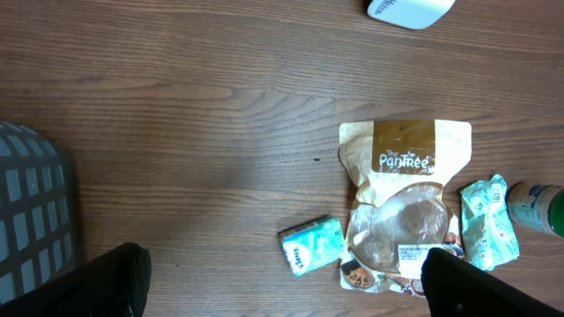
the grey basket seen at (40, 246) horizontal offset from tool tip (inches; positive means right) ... -7.9
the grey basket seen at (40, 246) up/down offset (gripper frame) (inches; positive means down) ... +3.7
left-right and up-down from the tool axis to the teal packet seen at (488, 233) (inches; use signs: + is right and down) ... [+11.1, +7.5]
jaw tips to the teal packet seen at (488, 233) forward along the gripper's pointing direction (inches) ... 9.3
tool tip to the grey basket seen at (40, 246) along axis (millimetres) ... 106
